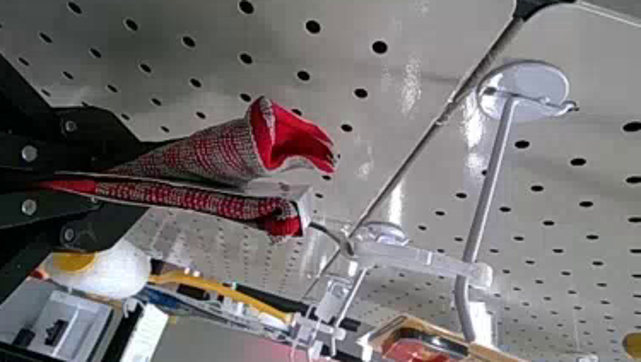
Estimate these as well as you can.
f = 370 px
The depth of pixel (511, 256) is 11.5 inches.
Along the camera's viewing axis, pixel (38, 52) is 8.1 inches out.
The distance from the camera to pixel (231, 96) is 8.0 inches.
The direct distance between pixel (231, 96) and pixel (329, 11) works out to 3.2 inches.
